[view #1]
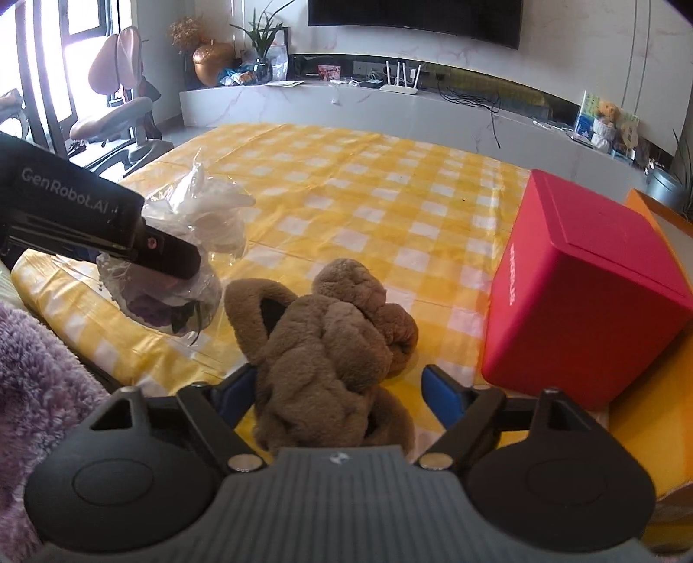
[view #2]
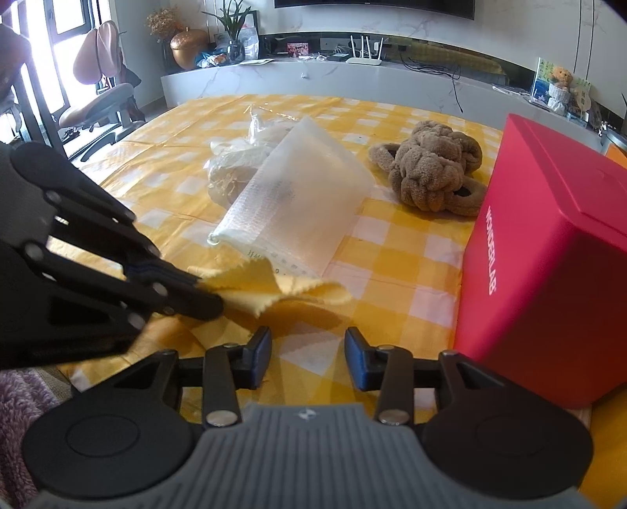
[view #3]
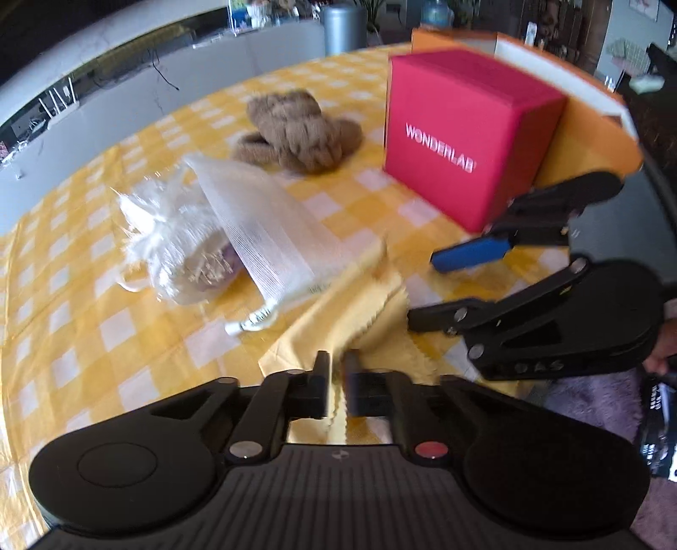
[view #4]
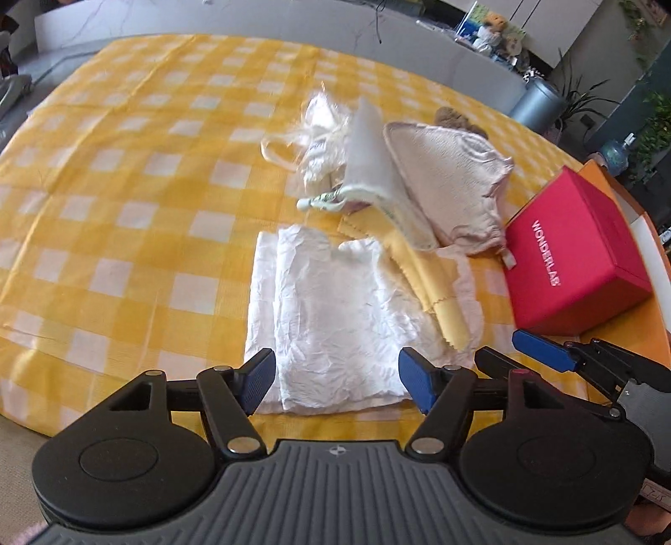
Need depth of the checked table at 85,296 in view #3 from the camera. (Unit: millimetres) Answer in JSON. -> {"result_mm": 209}
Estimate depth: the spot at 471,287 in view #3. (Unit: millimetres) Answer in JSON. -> {"result_mm": 209}
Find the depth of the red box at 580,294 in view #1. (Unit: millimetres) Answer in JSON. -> {"result_mm": 132}
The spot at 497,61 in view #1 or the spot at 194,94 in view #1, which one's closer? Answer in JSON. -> {"result": "spot at 497,61 in view #1"}
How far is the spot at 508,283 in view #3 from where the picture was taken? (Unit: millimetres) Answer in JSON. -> {"result_mm": 210}
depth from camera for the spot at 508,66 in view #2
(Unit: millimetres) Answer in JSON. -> {"result_mm": 1083}
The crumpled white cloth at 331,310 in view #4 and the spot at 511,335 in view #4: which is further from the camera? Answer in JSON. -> {"result": "spot at 511,335 in view #4"}
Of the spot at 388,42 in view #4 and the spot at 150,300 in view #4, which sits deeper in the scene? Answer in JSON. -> {"result": "spot at 388,42 in view #4"}
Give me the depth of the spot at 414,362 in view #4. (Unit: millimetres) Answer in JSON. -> {"result_mm": 120}
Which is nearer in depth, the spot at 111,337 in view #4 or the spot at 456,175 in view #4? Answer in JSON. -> {"result": "spot at 111,337 in view #4"}
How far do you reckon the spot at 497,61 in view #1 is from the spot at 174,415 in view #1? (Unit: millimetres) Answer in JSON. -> {"result_mm": 1921}
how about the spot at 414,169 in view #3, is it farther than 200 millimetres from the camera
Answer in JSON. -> {"result": true}
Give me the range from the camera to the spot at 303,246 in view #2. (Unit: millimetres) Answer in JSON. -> {"result_mm": 194}
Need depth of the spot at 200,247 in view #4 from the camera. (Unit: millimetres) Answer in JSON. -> {"result_mm": 201}
